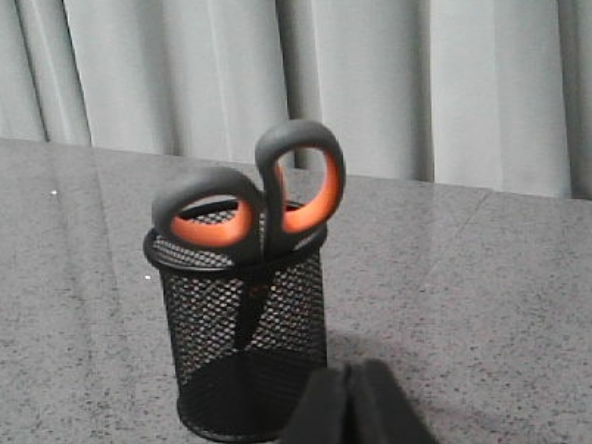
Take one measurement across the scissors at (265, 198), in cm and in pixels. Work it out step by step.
Real span ≈ 7.4 cm
Edge pixels: (183, 245), (341, 156)
Apparent span = √((341 − 183)² + (245 − 156)²) = 181 px
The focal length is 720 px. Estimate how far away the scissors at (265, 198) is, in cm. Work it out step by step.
Depth = focal length × real span ÷ apparent span = 720 × 7.4 ÷ 181 = 29.4 cm
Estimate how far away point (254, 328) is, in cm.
33.1
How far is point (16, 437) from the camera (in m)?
0.363
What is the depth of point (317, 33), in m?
0.702
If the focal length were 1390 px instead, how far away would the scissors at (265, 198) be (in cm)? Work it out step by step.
Depth = focal length × real span ÷ apparent span = 1390 × 7.4 ÷ 181 = 56.8 cm
